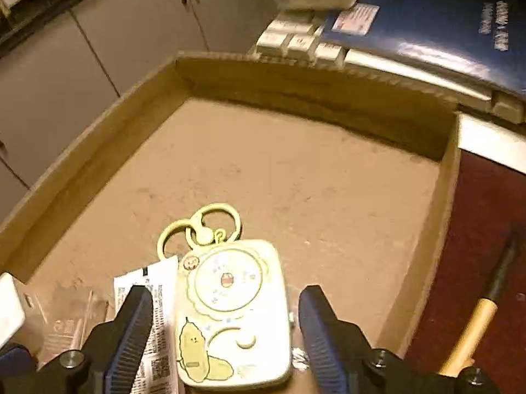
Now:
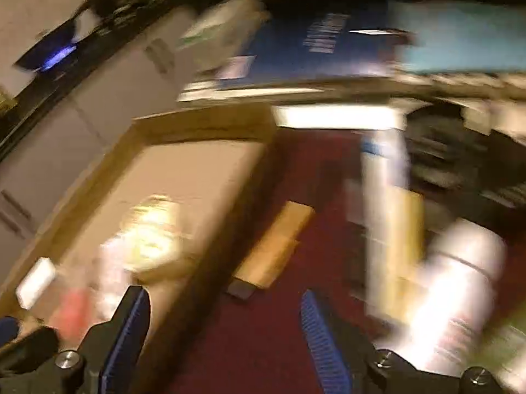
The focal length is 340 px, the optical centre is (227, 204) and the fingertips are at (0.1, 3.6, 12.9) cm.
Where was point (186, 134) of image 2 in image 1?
[252, 95]
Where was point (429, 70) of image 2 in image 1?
out of view
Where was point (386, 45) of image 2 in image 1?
out of view
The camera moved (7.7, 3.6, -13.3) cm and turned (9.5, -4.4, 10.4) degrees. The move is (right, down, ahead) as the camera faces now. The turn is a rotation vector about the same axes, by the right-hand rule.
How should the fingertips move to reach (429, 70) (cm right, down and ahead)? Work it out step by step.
Match in image 1: out of view, so can't triangulate
Depth by eye ~ 22.0 cm
Right of the camera ~ 16.2 cm
Down from the camera ~ -10.8 cm
Offset = (right, down, depth) - fingertips = (16.2, -10.8, 22.0) - (0.1, 3.6, 12.9) = (16.1, -14.4, 9.1) cm
Would closing now pinch that exact spot? no
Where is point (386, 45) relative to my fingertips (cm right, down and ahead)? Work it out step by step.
Match in image 1: out of view, so can't triangulate
Depth by eye ~ 24.1 cm
Right of the camera ~ 13.4 cm
Down from the camera ~ -13.5 cm
Offset = (right, down, depth) - fingertips = (13.4, -13.5, 24.1) - (0.1, 3.6, 12.9) = (13.3, -17.1, 11.2) cm
Would closing now pinch that exact spot? no
